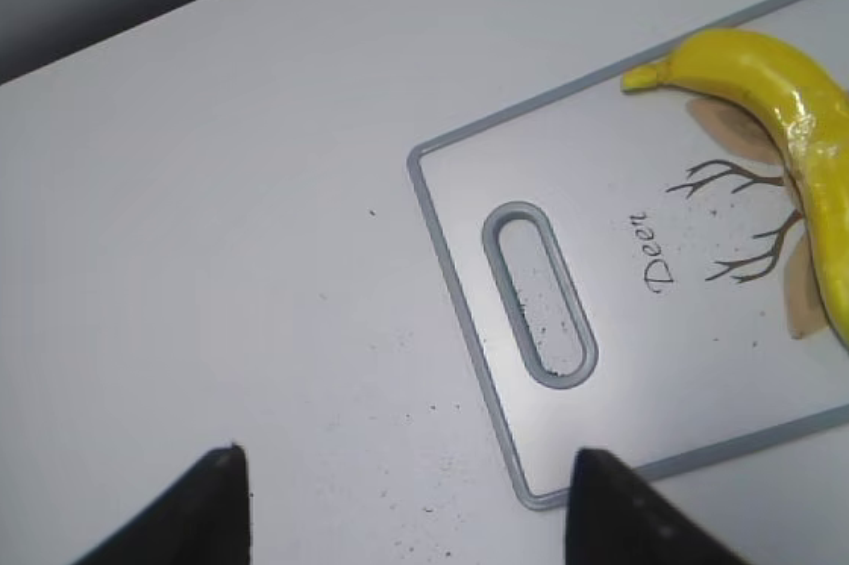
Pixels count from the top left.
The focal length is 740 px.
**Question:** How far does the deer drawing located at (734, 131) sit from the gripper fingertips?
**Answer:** 14.5 inches

